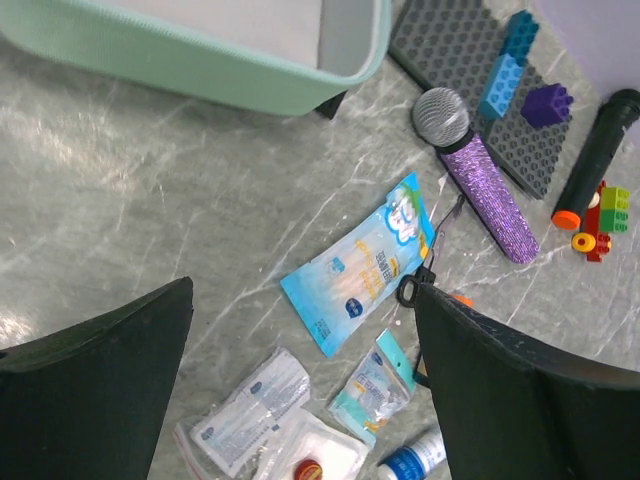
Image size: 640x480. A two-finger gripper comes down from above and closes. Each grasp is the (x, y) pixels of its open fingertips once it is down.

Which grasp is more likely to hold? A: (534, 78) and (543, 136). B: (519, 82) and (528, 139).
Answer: A

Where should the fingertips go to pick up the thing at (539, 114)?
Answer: [[536, 79], [542, 135]]

